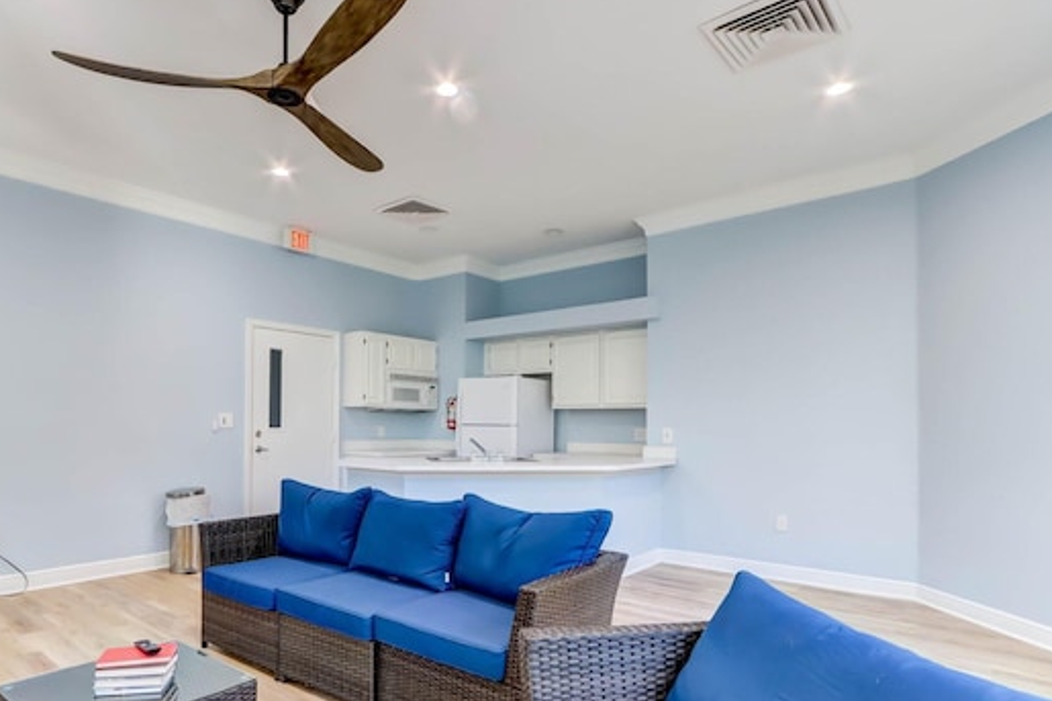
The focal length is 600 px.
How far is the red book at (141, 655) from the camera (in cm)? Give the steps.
Edges: (99, 656), (177, 654)
Real span ≈ 24.1 cm
Span in pixels = sqrt((177 - 99)^2 + (656 - 654)^2) = 78 px
Distance = focal length * real span / span in pixels = 600 * 24.1 / 78 = 185.4 cm
